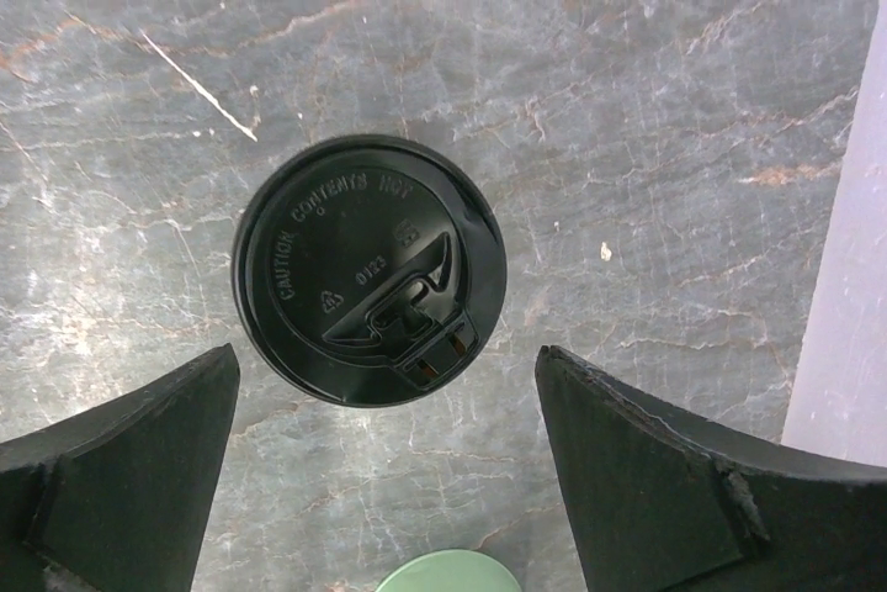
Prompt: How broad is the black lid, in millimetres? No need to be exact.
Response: approx. 84 mm

